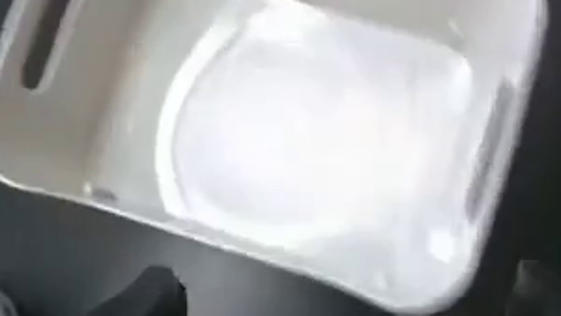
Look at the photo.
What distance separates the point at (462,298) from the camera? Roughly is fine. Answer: The camera is 0.28 metres from the point at (462,298).
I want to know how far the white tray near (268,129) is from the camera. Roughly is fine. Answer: 0.30 metres or so.
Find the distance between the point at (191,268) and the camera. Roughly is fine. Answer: Its depth is about 0.30 metres.
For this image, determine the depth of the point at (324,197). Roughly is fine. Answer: 0.29 metres.
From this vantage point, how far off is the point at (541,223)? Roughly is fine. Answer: Estimated at 0.28 metres.
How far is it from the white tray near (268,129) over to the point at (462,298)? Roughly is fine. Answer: Roughly 0.12 metres.
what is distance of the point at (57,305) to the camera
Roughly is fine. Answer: About 0.30 metres.
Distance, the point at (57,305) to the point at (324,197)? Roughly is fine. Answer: 0.14 metres or so.
